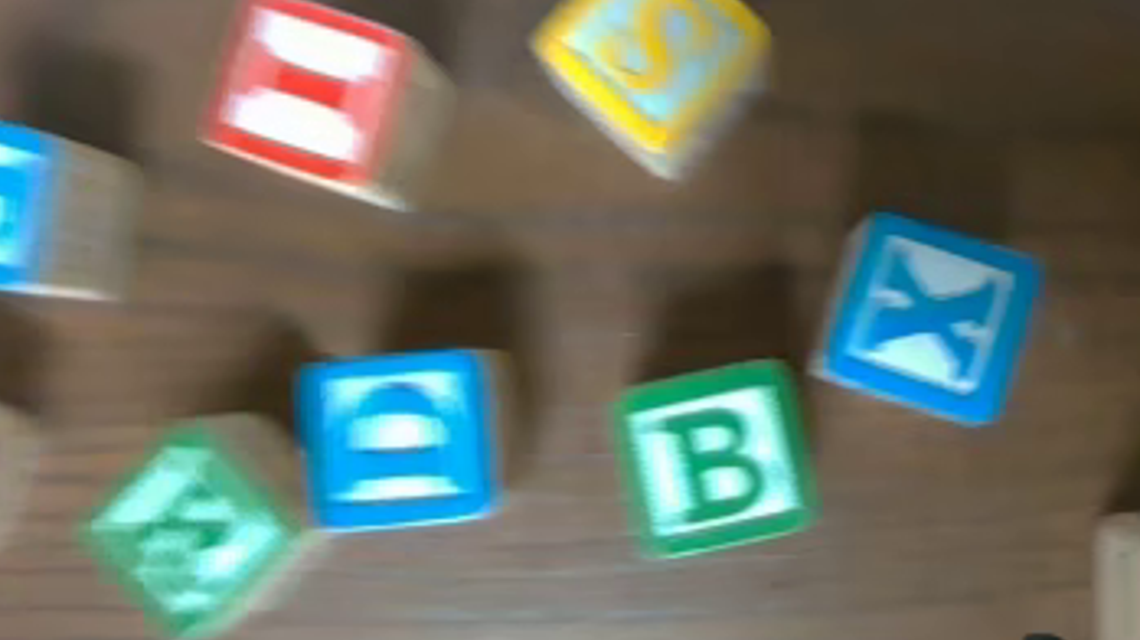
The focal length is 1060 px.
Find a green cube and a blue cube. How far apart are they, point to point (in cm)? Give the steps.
Green cube: pixel (707, 426), depth ≈ 18.4 cm
Blue cube: pixel (939, 292), depth ≈ 18.1 cm
Offset in the image plane ≈ 4.6 cm
Depth offset = 18.4 − 18.1 = 0.3 cm
Total distance = √(offset in the image plane² + depth offset²) = √(4.6² + 0.3²) = 4.6 cm
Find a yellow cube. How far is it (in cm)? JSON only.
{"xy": [648, 40], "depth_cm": 18.4}
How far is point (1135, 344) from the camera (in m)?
0.209
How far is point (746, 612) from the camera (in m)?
0.214
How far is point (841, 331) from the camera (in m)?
0.182
